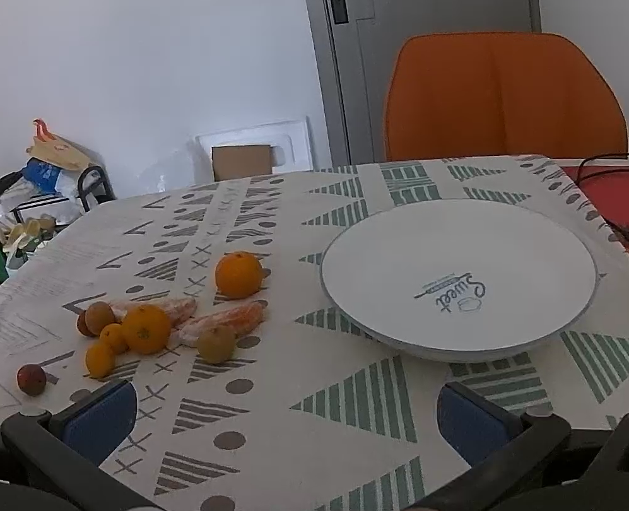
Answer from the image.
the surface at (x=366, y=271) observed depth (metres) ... 0.381
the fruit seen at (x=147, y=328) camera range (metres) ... 0.340
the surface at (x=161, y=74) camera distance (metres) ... 1.765
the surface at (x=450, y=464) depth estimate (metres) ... 0.232
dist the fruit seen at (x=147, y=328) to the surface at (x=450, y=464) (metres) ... 0.236
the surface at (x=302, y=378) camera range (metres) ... 0.309
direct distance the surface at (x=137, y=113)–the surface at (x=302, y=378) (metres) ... 1.844
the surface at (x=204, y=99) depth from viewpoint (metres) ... 1.809
